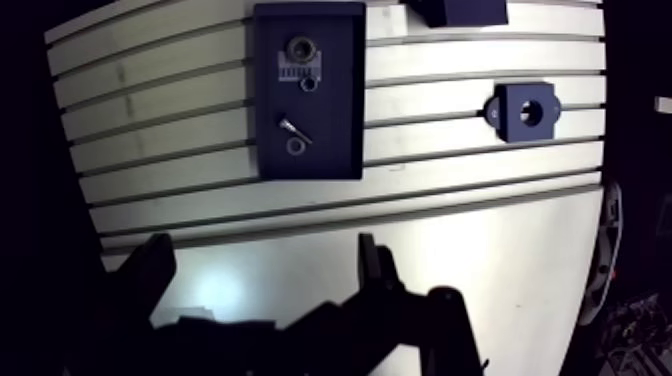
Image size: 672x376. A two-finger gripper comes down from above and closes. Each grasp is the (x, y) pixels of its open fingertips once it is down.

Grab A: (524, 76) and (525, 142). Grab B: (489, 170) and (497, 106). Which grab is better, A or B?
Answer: A

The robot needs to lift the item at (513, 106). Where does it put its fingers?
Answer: [[498, 143], [501, 78]]

